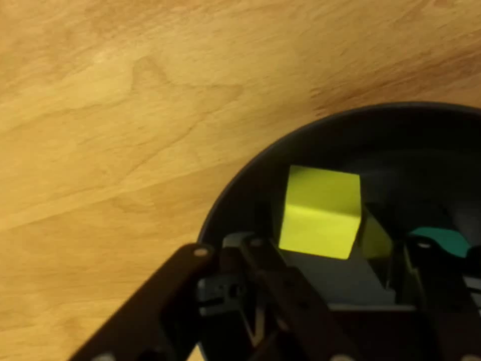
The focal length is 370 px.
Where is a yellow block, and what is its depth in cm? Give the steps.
Pixel: (323, 202)
Opposite edges: (316, 255), (328, 170)
Span in the image = sqrt((328 - 316)^2 + (255 - 170)^2) = 86 px
Real span ≈ 3.9 cm
Distance from the camera = focal length * real span / span in the image = 370 * 3.9 / 86 = 16.8 cm
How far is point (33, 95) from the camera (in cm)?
23.6
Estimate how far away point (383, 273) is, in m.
0.139
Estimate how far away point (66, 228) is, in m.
0.256
